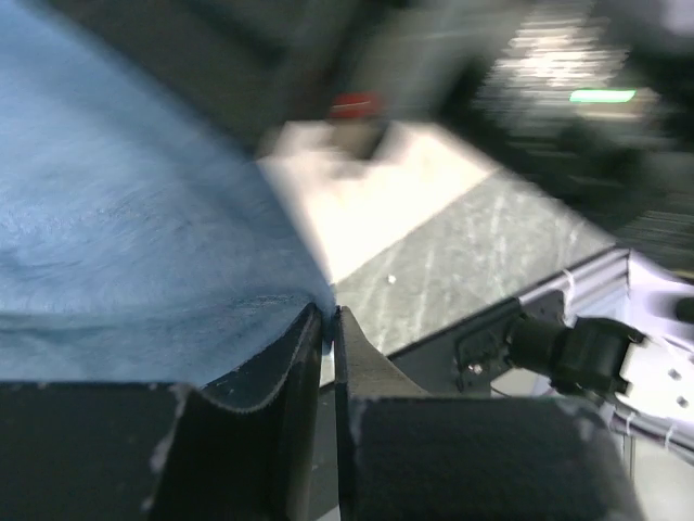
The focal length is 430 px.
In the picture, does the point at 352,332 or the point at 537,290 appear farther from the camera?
the point at 537,290

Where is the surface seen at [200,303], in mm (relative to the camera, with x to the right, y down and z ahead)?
(-80, 22, 233)

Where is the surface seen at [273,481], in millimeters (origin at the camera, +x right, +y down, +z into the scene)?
(-10, 31, 61)

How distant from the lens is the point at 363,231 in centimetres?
29.4

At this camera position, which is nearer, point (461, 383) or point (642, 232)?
point (642, 232)

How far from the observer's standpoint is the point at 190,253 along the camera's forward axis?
0.23m

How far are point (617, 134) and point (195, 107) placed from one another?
0.11m

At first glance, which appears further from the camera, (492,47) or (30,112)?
(30,112)

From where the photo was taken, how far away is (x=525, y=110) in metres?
0.11

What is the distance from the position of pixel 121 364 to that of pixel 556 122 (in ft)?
0.74

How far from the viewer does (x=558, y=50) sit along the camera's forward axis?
0.339 feet

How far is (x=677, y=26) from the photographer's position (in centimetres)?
10.3

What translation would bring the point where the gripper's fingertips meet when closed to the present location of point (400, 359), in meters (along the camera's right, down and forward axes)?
(0.061, 0.079, 0.275)

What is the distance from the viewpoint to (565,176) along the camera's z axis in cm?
11.7

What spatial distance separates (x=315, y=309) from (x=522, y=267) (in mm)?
440

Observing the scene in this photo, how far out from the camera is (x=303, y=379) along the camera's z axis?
0.08 metres

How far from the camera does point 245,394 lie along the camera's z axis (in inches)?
2.89

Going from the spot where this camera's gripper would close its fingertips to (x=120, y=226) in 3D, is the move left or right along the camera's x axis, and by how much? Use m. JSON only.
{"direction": "left", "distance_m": 0.109}

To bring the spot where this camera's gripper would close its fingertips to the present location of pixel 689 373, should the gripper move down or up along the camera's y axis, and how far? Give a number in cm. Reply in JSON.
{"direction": "down", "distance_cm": 7.5}

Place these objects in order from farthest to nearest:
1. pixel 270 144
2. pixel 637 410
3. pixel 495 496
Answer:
pixel 637 410, pixel 270 144, pixel 495 496

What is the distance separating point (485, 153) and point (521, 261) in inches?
17.00

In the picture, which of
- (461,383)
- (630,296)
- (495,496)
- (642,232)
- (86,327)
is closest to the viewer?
(495,496)

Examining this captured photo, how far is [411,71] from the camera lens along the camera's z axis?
104 mm

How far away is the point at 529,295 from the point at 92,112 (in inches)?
19.42

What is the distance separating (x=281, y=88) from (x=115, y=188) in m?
0.15

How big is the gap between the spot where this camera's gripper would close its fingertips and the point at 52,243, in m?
0.15

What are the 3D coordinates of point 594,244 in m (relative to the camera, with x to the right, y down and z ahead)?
(0.360, -0.027, 0.609)
